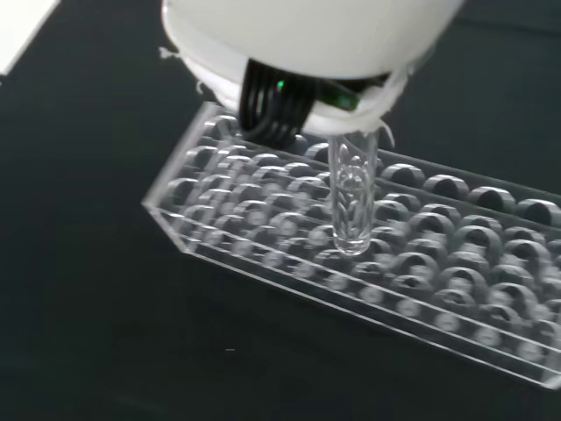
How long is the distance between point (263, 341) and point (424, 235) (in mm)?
127

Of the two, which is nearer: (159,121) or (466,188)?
(466,188)

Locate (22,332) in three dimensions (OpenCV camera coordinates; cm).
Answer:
(-18.1, 8.4, 37.5)

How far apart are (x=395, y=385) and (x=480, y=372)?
49 millimetres

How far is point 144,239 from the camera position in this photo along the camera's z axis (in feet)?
1.292

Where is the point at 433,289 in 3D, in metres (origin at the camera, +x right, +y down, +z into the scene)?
(0.095, 0.050, 0.338)

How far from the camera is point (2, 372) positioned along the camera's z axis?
1.193ft

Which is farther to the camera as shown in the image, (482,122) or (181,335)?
(482,122)

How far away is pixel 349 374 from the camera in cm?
32.5

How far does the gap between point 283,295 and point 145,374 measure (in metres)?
0.102

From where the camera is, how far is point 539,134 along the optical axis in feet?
1.241

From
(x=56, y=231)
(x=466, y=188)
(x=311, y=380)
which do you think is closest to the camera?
(x=311, y=380)

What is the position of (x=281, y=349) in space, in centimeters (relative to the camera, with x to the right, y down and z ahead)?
(-0.1, 8.7, 33.9)

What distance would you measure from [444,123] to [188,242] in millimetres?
206

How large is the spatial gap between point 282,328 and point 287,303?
0.054ft

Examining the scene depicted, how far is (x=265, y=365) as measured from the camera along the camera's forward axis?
0.336m

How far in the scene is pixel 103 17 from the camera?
0.517 metres

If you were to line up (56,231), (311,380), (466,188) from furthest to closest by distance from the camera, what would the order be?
(56,231), (466,188), (311,380)

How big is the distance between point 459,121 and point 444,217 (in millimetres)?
81

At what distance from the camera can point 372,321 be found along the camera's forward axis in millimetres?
336

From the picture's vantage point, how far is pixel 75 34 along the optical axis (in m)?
0.512

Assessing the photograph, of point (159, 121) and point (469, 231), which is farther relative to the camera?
point (159, 121)

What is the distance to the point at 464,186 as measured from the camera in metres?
0.368
